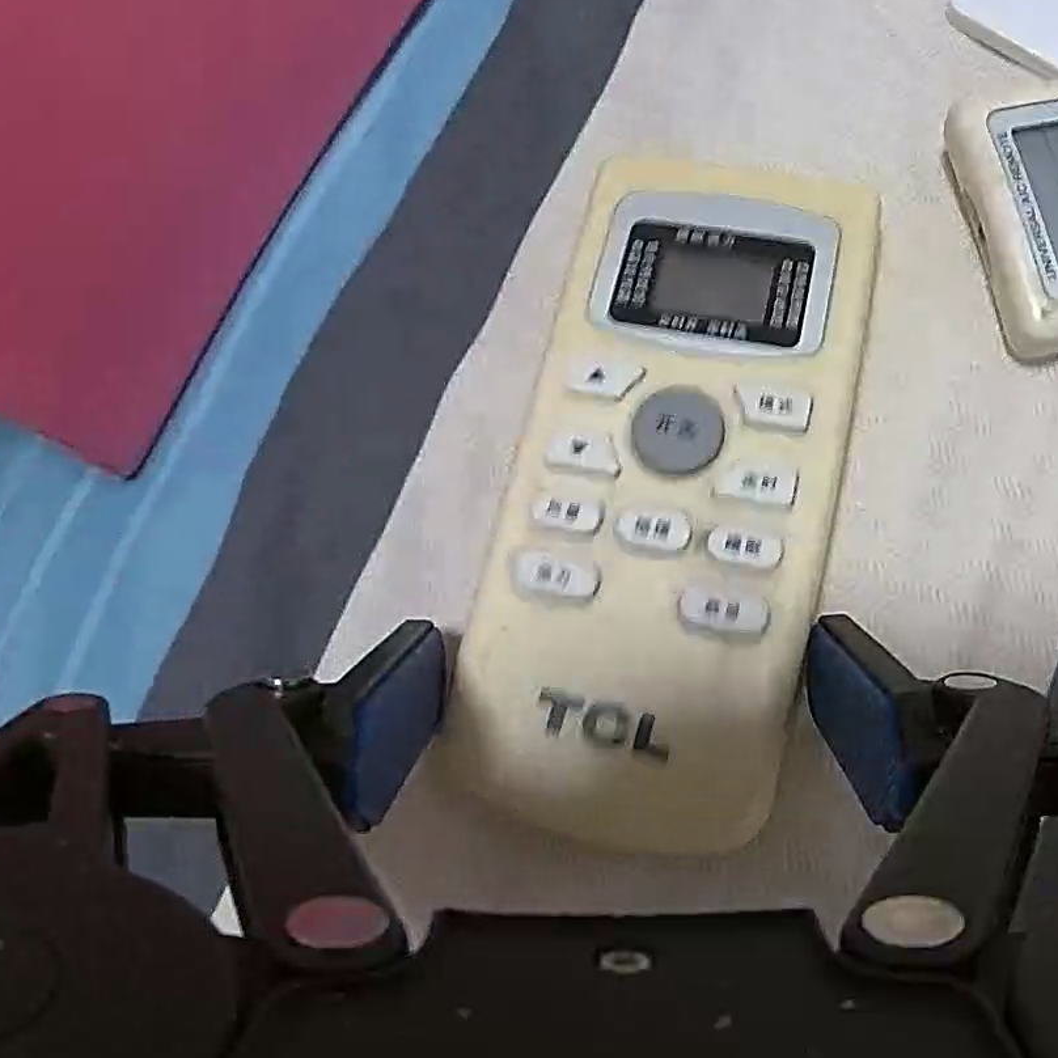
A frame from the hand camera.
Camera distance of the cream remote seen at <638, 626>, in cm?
About 14.5 centimeters.
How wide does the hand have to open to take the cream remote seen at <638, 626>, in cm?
I'd say 5.1 centimeters.
